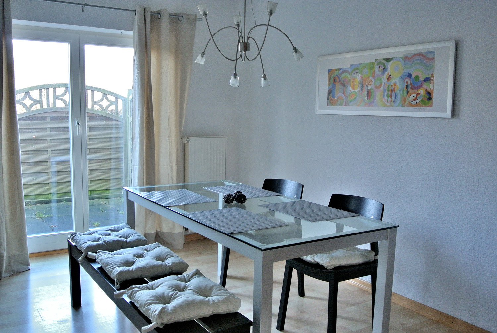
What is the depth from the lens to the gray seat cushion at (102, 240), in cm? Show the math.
Opposite edges: (77, 260), (147, 241)
Actual size across the view: about 45.3 cm
Size in pixels = sqrt((147 - 77)^2 + (260 - 241)^2) = 73 px
Focal length: about 470 px
Distance from the camera = focal length * actual size / size in pixels = 470 * 45.3 / 73 = 291.7 cm
